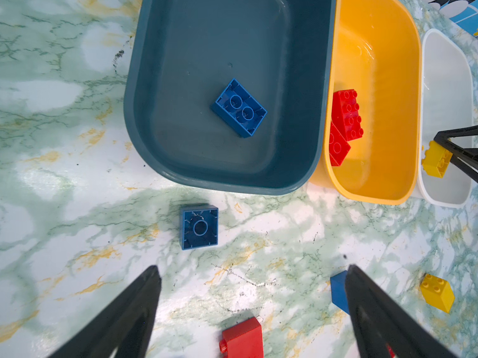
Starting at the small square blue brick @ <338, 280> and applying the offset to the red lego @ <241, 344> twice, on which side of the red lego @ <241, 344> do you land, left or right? Left.
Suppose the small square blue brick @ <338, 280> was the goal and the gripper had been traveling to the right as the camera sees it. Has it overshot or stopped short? Stopped short.
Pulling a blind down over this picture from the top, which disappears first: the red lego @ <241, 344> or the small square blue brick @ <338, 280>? The small square blue brick.
